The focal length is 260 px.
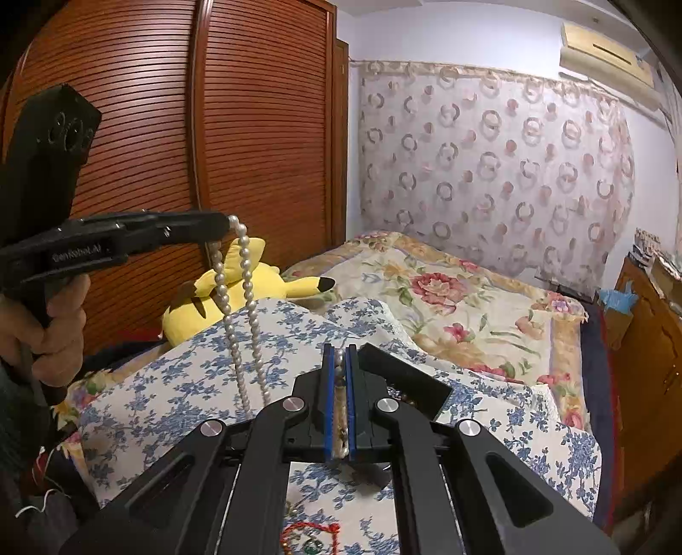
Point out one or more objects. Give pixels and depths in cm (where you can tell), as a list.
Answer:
- pearl necklace (249,296)
- black open box (405,379): 30.4 cm
- wooden wardrobe (170,127): 60.5 cm
- blue-flowered cloth (179,384): 32.6 cm

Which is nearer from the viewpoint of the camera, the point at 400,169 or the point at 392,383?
the point at 392,383

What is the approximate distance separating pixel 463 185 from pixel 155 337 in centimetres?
207.3

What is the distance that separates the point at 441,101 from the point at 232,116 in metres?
1.589

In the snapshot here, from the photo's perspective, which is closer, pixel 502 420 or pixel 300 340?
pixel 502 420

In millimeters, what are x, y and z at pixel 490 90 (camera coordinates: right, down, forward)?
(1085, -1415, 1240)

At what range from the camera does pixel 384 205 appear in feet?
7.220

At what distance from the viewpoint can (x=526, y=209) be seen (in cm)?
148.8

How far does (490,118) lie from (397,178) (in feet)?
3.088

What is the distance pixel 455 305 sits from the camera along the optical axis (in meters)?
0.990

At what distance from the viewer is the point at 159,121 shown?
1.845 feet

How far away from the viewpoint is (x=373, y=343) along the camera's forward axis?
73.3cm

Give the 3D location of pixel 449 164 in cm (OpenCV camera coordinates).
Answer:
(83.1, -93.5, 171.3)

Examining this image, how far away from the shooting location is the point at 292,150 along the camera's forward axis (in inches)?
40.84

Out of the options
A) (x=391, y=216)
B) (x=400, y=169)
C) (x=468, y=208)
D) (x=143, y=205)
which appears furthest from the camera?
(x=391, y=216)

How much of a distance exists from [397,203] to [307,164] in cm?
116.2

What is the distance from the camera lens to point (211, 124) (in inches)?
27.23

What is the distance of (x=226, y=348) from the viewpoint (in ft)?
1.319
